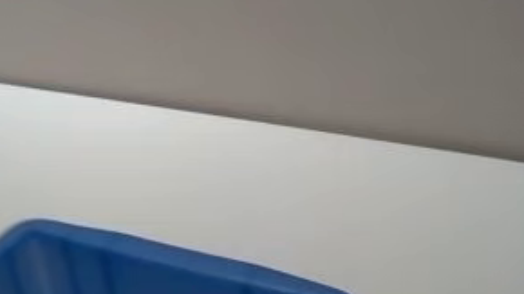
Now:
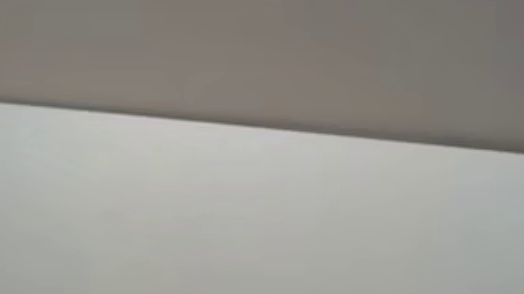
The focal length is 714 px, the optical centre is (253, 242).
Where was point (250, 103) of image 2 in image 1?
[90, 74]
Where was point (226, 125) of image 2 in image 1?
[67, 94]
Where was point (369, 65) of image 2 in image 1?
[199, 46]
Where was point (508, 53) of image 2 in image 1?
[314, 43]
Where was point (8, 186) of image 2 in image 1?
out of view
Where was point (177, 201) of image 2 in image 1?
[19, 155]
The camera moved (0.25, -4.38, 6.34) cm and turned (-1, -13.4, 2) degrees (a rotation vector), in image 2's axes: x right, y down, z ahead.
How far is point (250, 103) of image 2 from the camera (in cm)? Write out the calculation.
Match in image 1: (90, 74)
Lens distortion: small
With the camera's turn undone = (90, 74) rotated by (1, 13.4, -2) degrees = (254, 68)
Disparity in y = 68 - 103 = -35 px
Pixels from centre = 68 - 242 = -174 px
Depth = (focal length * move down - pixels from centre * move ahead) / disparity = (714 * (-4.38) - (-174) * 6.34) / (-35) = (-3127.32 - (-1103.16)) / (-35) = -2024.16 / (-35) = 57.8 cm
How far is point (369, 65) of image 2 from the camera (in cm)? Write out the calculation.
Match in image 1: (199, 46)
Lens distortion: small
With the camera's turn undone = (199, 46) rotated by (1, 13.4, -2) degrees = (360, 30)
Disparity in y = 30 - 65 = -35 px
Pixels from centre = 30 - 242 = -212 px
Depth = (focal length * move down - pixels from centre * move ahead) / disparity = (714 * (-4.38) - (-212) * 6.34) / (-35) = (-3127.32 - (-1344.08)) / (-35) = -1783.24 / (-35) = 50.9 cm
